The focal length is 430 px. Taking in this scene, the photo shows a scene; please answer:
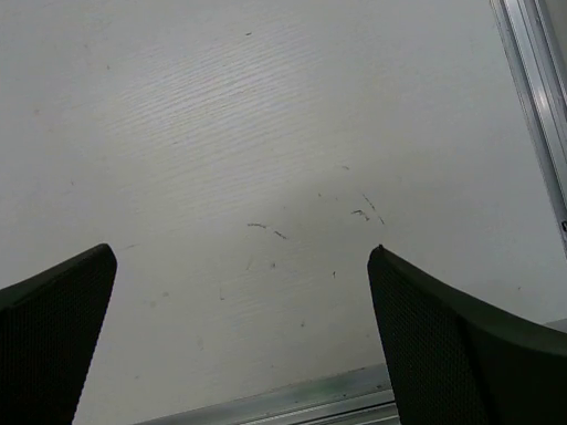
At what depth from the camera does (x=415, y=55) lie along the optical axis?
353mm

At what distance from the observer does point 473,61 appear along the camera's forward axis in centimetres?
35.1

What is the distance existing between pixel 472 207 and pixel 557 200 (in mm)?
80

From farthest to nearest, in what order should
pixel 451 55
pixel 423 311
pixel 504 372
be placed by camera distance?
pixel 451 55 > pixel 423 311 > pixel 504 372

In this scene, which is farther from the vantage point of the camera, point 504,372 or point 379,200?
point 379,200

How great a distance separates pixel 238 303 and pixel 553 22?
355 millimetres

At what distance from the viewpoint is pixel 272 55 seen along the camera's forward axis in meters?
0.360

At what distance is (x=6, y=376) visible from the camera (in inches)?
3.28

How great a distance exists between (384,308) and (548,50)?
34.4cm

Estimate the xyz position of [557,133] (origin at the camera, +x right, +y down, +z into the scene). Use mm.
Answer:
(229, -66, 372)

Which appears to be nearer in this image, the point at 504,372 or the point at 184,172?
the point at 504,372

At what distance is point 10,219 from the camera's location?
0.382 metres

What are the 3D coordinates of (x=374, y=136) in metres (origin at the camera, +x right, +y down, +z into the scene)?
(0.074, -0.062, 0.359)

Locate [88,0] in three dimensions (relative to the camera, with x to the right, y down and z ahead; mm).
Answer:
(-171, -187, 366)

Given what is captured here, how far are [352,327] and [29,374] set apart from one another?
305 millimetres

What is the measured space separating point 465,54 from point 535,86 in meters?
0.068

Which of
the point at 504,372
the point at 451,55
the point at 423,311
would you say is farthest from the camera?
the point at 451,55

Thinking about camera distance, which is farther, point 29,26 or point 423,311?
point 29,26

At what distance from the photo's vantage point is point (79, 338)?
118mm

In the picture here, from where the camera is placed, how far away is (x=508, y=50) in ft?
1.175

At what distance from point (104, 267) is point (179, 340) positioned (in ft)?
0.862

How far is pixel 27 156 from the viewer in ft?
1.240

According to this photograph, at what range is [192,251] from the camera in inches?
14.71
